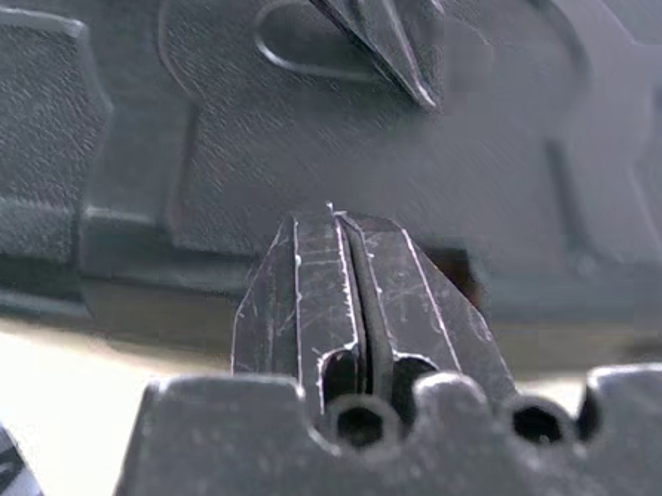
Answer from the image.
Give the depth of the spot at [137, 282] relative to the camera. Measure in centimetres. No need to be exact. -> 12 centimetres
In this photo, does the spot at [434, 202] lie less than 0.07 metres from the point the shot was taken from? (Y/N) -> N
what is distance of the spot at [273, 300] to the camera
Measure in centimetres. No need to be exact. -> 7 centimetres
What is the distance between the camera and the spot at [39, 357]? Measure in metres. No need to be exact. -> 0.15 metres
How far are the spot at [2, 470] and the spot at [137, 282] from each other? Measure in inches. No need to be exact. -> 17 inches
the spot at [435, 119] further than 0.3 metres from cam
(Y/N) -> N
